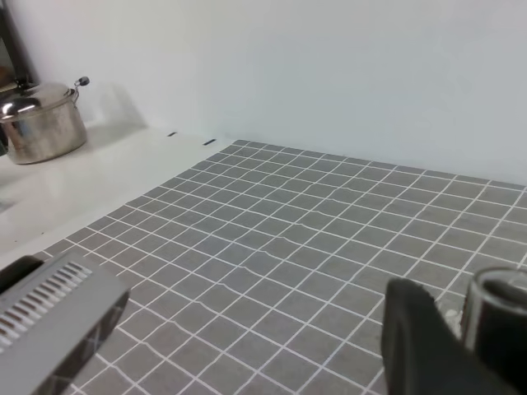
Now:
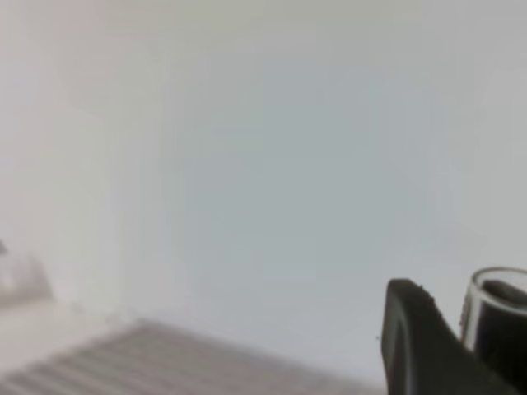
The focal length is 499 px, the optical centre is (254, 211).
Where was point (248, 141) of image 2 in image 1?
out of view
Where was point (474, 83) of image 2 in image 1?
out of view
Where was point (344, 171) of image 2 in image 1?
out of view
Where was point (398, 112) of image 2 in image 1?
out of view
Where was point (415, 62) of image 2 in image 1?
out of view
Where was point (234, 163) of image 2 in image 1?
out of view
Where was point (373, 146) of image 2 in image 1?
out of view
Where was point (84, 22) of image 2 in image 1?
out of view
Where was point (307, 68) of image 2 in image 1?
out of view
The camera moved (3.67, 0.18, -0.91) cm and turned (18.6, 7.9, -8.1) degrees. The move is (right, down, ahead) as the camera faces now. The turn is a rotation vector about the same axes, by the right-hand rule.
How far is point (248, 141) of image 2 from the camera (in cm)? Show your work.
Same point in image 1: out of view, so can't triangulate
Depth ≈ 57.9 cm
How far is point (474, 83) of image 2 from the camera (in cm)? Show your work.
Same point in image 1: out of view, so can't triangulate
Depth ≈ 43.8 cm
